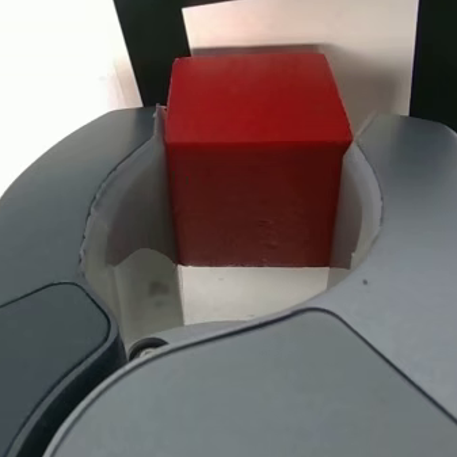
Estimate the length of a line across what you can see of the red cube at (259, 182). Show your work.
Actual span ≈ 5.3 cm
Edge pixels: (259, 54), (259, 265)
Span in pixels = 265 - 54 = 211 px
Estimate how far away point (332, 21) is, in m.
0.143
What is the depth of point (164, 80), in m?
0.160
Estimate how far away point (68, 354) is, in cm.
6.6
